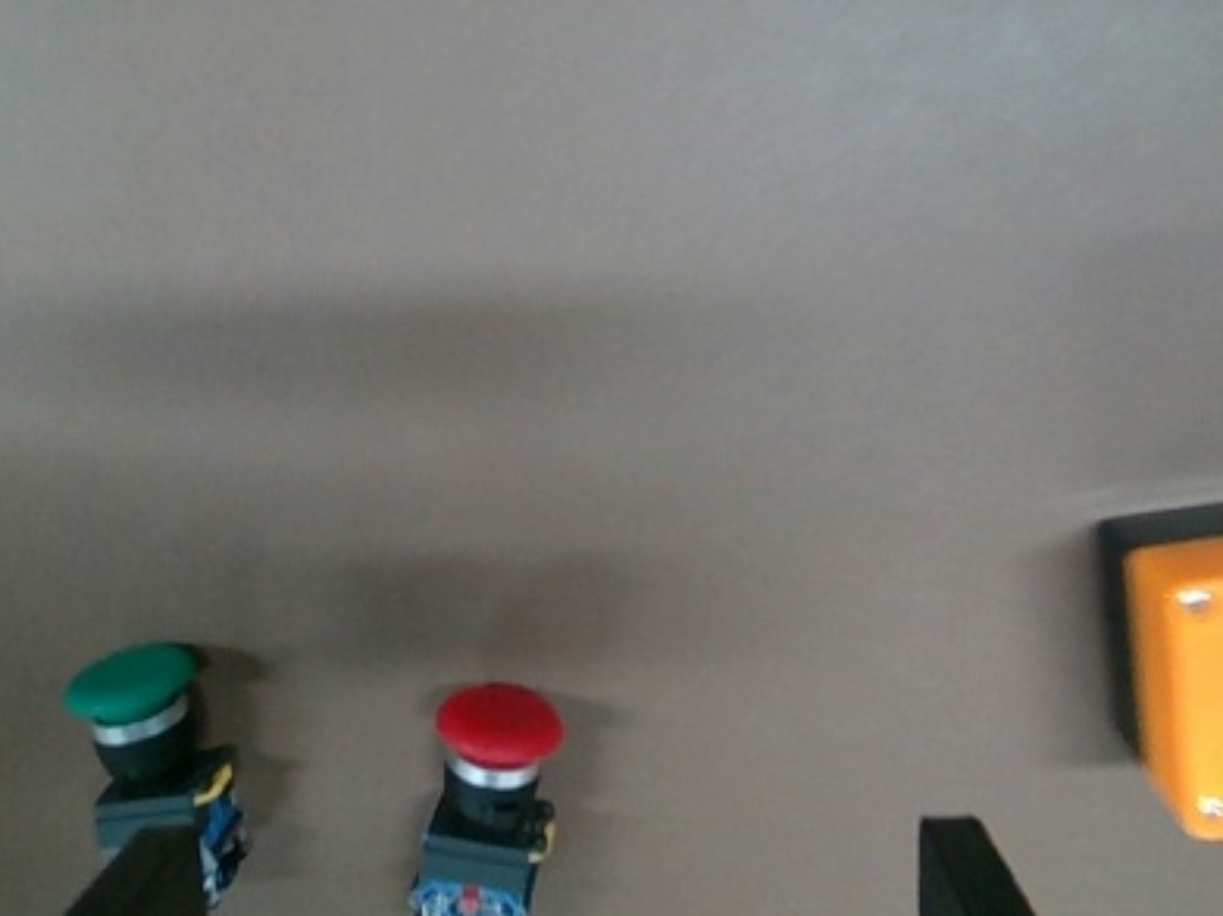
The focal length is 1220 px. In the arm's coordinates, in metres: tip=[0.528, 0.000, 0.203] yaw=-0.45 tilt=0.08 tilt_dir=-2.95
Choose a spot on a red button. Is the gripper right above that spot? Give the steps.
Red button: at (498, 726)
Spot straight below the gripper: (643, 486)
Error right in the picture: about -0.043 m
Error up in the picture: about -0.068 m
Picture right, in the arm's axes = (cos(yaw), sin(yaw)) = (cos(-0.45), sin(-0.45)) = (0.900, -0.435)
Picture up, in the arm's axes = (-sin(yaw), cos(yaw)) = (0.435, 0.900)
Move = error right * picture right + error up * picture up = -0.043 * (0.900, -0.435) + (-0.068) * (0.435, 0.900) = (-0.068, -0.042) m
New position = tip + move = (0.528, 0.000) + (-0.068, -0.042) = (0.460, -0.042) m
Length of the move = sqrt((-0.068)^2 + (-0.042)^2) = 0.080 m
Lined up (within 0.02 m)? 0.080 >= 0.02, so no
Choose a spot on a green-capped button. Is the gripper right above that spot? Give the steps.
Green-capped button: at (129, 686)
Spot straight below the gripper: (643, 486)
Error right in the picture: about -0.153 m
Error up in the picture: about -0.056 m
Picture right, in the arm's axes = (cos(yaw), sin(yaw)) = (cos(-0.45), sin(-0.45)) = (0.900, -0.435)
Picture up, in the arm's axes = (-sin(yaw), cos(yaw)) = (0.435, 0.900)
Move = error right * picture right + error up * picture up = -0.153 * (0.900, -0.435) + (-0.056) * (0.435, 0.900) = (-0.162, 0.016) m
New position = tip + move = (0.528, 0.000) + (-0.162, 0.016) = (0.366, 0.016) m
Length of the move = sqrt((-0.162)^2 + 0.016^2) = 0.163 m
Lined up (within 0.02 m)? 0.163 >= 0.02, so no
